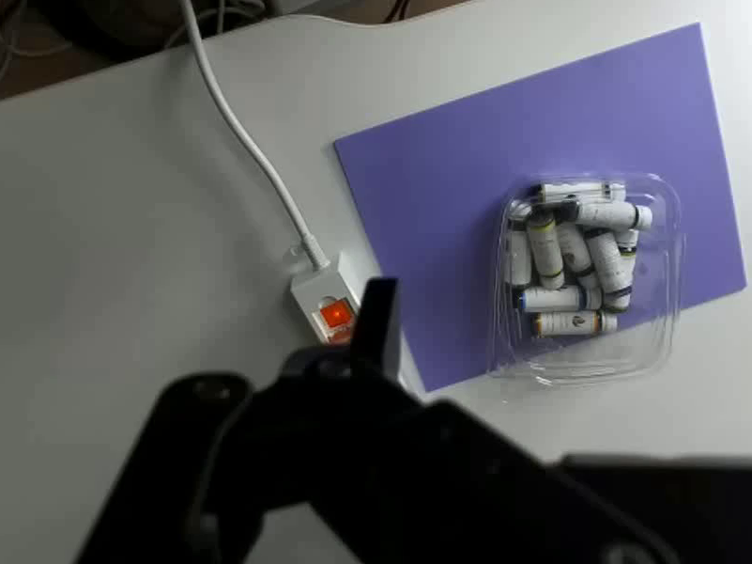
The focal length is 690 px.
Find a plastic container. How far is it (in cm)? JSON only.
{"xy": [541, 353], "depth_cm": 66.6}
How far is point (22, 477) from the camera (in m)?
0.639
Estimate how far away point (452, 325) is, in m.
0.645
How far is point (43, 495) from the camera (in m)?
0.647
